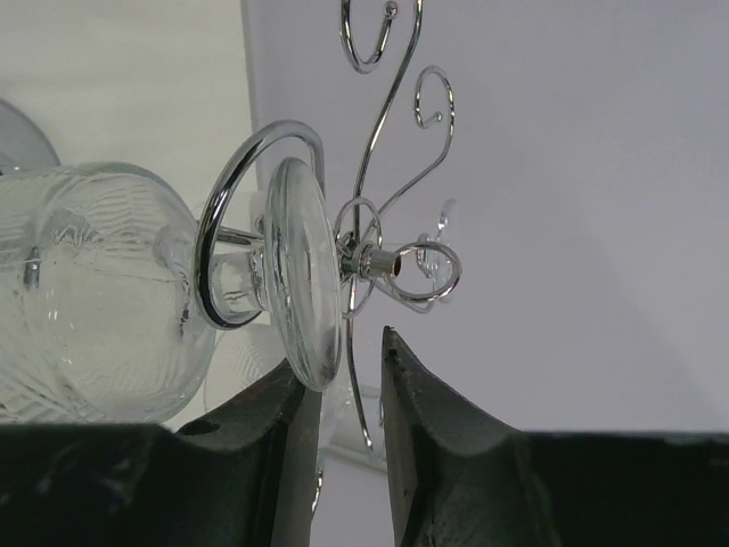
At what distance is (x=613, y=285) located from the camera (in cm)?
55.4

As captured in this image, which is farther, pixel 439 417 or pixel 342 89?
pixel 342 89

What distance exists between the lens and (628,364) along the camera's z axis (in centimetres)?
58.7

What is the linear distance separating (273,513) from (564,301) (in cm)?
58.8

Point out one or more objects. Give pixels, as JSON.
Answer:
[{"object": "wine glass rack", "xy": [375, 135]}]

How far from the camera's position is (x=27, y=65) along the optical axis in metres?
0.348

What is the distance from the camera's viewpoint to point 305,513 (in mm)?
108

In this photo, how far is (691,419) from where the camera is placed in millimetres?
583

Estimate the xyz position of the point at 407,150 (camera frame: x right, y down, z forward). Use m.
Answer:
(0.056, -0.166, 0.588)

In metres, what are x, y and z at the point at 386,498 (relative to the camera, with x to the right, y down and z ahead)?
(0.039, 0.384, 0.770)

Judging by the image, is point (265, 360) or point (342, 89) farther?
point (265, 360)

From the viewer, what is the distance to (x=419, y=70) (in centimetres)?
54.0

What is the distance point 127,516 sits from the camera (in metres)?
0.033

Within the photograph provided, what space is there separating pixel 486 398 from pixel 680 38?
51.5 cm

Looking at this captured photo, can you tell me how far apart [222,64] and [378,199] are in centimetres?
26.2

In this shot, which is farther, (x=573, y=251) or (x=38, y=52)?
(x=573, y=251)

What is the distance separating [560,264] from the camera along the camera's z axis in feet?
1.869

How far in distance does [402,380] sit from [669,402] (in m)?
0.645
